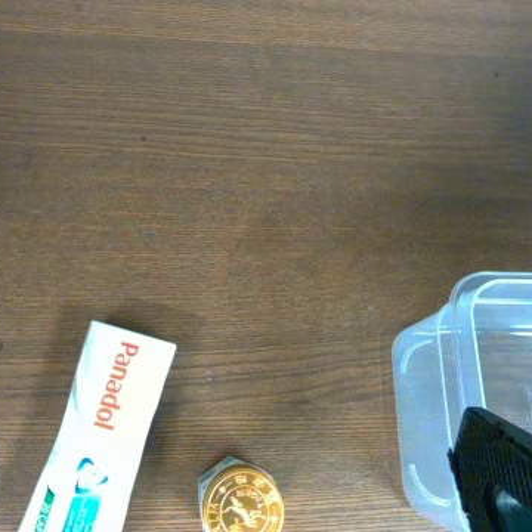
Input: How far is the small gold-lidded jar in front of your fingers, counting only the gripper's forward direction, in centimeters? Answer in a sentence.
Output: Ignoring sideways offset, the small gold-lidded jar is ahead of the fingertips along the gripper's pointing direction by 8.6 cm.
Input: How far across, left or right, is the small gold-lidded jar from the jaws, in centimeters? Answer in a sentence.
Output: The off-center distance of the small gold-lidded jar from the gripper centerline is 0.7 cm right.
